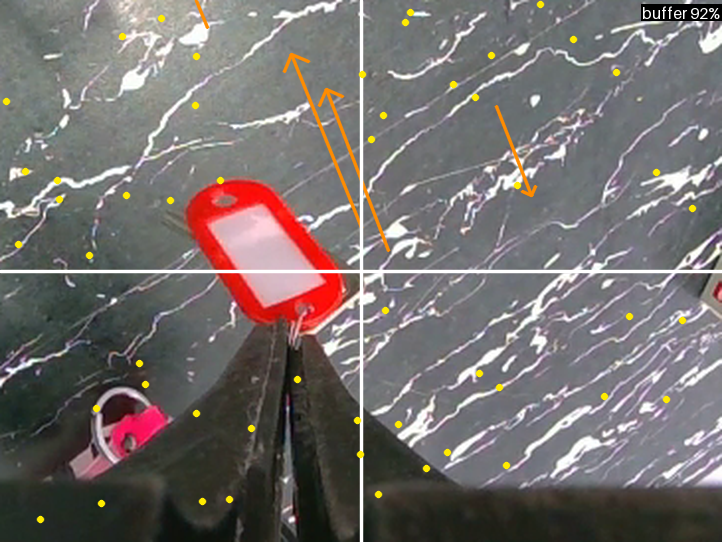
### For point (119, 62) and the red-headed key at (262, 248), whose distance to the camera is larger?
point (119, 62)

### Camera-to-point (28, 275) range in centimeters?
23.3

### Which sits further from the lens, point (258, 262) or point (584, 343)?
point (584, 343)

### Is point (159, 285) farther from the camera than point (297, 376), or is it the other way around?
point (159, 285)

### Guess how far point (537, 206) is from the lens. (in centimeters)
35.0

